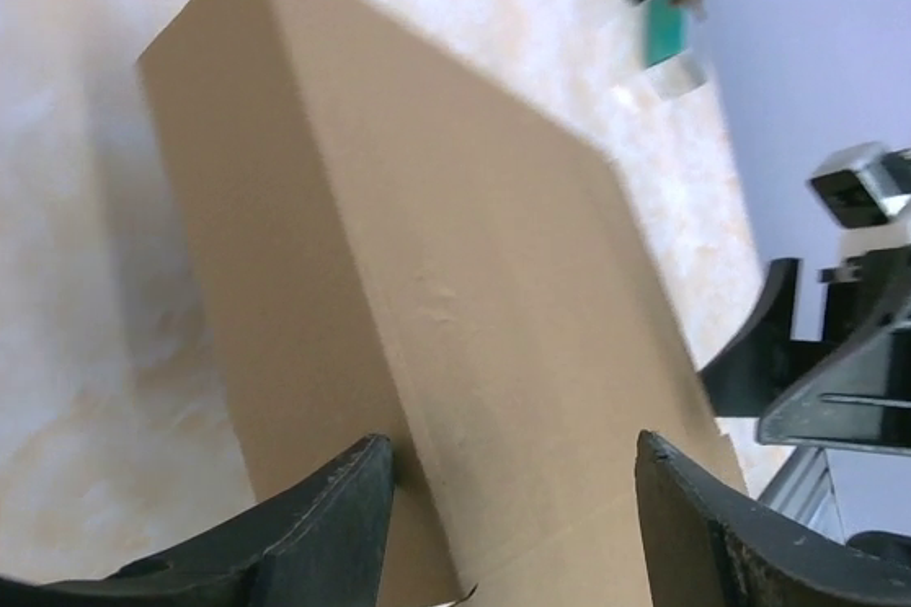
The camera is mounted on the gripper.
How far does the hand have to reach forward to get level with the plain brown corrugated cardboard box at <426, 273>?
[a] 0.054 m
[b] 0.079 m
a
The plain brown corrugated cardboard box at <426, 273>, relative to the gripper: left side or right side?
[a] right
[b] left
b
